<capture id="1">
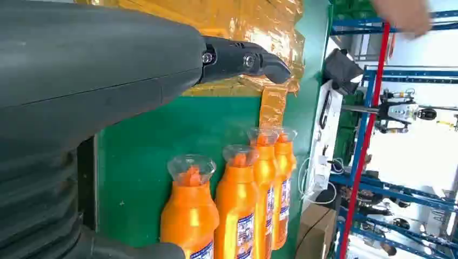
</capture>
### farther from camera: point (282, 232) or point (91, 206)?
It would be point (282, 232).

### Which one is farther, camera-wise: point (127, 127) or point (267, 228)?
That's point (267, 228).

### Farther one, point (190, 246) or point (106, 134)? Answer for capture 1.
Point (190, 246) is deeper.

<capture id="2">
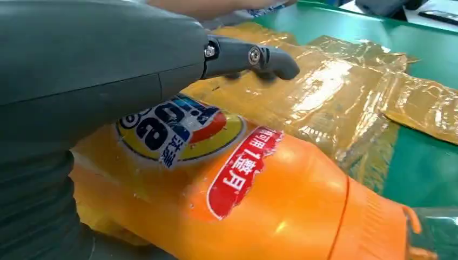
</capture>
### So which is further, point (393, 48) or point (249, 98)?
It would be point (393, 48).

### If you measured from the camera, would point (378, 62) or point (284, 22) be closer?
Point (378, 62) is the nearer one.

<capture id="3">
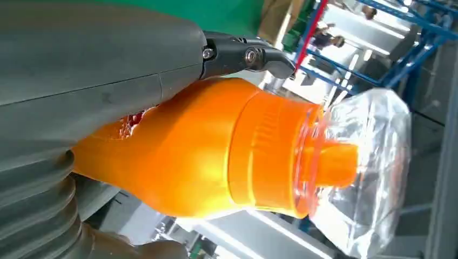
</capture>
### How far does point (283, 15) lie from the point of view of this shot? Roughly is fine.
About 82 cm from the camera.

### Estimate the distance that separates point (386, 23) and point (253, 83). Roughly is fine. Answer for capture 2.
44 cm

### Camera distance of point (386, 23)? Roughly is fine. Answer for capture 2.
Its depth is about 52 cm.

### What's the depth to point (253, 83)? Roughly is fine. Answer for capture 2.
About 29 cm from the camera.

